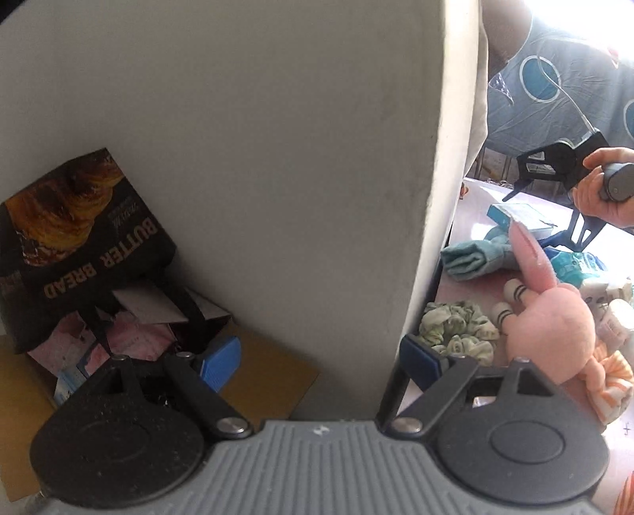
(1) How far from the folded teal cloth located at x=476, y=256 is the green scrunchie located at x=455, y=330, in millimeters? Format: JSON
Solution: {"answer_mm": 98}
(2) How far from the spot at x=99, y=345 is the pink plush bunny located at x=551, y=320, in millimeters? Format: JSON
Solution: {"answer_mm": 466}
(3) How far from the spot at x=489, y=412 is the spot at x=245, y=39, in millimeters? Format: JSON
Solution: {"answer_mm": 206}
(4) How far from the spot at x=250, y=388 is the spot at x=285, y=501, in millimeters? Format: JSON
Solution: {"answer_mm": 259}
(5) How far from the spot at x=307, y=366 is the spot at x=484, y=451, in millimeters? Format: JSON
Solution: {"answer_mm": 264}
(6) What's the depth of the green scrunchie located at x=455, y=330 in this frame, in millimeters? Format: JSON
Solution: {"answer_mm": 260}
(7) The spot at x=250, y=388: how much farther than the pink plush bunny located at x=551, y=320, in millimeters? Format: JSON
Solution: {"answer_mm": 79}
